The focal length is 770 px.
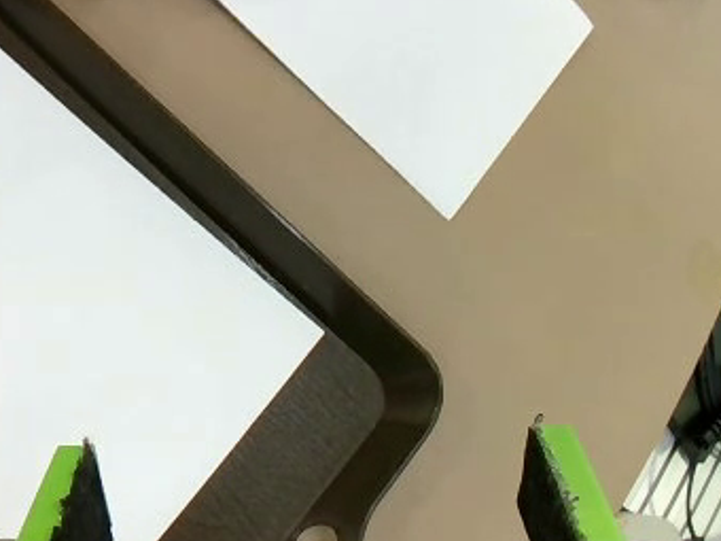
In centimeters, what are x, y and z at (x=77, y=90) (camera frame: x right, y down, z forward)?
(-15.1, -9.6, 38.5)

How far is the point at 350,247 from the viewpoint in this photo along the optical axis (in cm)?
43.4

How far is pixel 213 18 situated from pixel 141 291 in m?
0.172

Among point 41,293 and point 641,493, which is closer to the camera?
point 41,293

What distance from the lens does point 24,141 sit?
36.2 centimetres

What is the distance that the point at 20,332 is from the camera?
342 mm

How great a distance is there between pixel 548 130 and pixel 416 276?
15.5cm

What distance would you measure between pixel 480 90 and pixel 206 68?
0.185 meters

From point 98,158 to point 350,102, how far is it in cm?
15.7

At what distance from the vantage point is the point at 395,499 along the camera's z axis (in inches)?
16.18

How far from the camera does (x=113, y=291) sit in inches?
14.44

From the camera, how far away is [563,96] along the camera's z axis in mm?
531

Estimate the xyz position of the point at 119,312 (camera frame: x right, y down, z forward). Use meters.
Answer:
(-0.118, 0.022, 0.366)

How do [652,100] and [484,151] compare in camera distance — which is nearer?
[484,151]

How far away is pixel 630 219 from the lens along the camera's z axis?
0.532 meters

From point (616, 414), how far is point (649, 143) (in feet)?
0.691

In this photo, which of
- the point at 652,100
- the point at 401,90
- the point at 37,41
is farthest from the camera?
the point at 652,100

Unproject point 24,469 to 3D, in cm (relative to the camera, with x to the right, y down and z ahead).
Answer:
(-15.4, 9.6, 32.7)

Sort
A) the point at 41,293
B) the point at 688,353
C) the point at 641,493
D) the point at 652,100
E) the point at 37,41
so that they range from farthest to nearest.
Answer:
the point at 641,493 → the point at 652,100 → the point at 688,353 → the point at 37,41 → the point at 41,293

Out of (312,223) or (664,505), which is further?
(664,505)

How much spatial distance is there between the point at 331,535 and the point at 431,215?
0.195 m

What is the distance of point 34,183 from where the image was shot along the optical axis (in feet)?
1.182

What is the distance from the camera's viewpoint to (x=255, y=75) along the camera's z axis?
17.03 inches
